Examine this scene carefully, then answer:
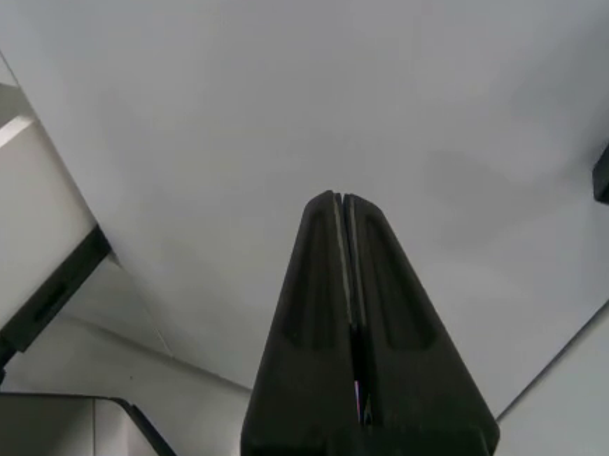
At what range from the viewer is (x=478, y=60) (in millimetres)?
174

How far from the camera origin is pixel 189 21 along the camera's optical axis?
207mm

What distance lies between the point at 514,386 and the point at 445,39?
0.28 metres

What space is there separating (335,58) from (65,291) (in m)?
0.35

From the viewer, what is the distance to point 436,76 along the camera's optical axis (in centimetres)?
18.6

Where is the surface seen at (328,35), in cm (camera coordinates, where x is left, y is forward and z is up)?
(-1.0, 19.1, 8.2)

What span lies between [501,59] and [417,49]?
32 millimetres

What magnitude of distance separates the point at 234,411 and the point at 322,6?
607 millimetres

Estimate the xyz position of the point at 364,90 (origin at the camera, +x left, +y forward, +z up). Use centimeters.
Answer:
(-2.7, 20.4, 6.2)

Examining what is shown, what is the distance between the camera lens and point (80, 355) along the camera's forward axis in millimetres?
731

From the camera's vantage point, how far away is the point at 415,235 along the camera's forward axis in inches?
10.38

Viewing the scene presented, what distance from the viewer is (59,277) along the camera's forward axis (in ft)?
1.36

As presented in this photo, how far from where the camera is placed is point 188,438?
645 millimetres

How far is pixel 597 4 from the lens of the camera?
14.5 cm

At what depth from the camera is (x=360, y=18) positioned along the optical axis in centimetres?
18.1

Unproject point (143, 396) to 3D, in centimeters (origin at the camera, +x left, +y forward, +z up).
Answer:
(24.0, 68.4, -25.2)

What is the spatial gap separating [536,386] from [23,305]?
42.1cm

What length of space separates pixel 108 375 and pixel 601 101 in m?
0.73
